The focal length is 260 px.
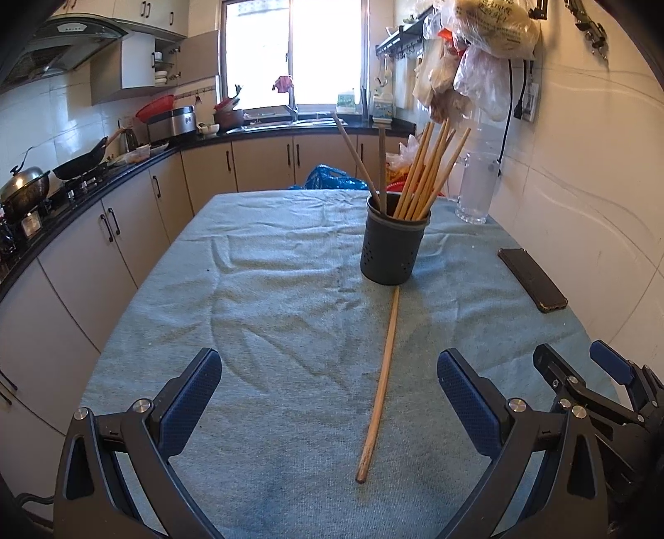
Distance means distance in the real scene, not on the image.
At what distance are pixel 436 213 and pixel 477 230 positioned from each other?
10.1 centimetres

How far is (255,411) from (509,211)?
0.79m

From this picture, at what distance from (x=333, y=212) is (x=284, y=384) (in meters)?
0.37

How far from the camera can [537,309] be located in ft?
0.97

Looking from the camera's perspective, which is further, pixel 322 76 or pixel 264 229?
pixel 322 76

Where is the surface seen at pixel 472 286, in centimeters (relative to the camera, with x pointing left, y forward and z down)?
(-21.0, 33.5, 1.5)

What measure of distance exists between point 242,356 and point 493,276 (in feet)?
1.26

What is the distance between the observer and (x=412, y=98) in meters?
1.18

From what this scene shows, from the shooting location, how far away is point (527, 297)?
1.039 ft

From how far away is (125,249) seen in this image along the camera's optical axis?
860 millimetres

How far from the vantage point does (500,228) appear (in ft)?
1.62

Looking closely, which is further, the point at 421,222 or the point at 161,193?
the point at 161,193

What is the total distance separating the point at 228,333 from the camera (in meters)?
0.26

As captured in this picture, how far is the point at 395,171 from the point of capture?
3.920ft

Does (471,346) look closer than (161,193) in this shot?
Yes

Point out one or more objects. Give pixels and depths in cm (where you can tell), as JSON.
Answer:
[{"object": "wok", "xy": [83, 162]}, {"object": "dark grey perforated utensil holder", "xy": [393, 247], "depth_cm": 29.7}, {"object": "blue-green tablecloth", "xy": [270, 290], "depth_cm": 32.1}]

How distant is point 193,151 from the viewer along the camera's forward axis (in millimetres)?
1264

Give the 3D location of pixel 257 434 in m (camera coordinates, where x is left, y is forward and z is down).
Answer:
(0.062, 0.180, 0.133)
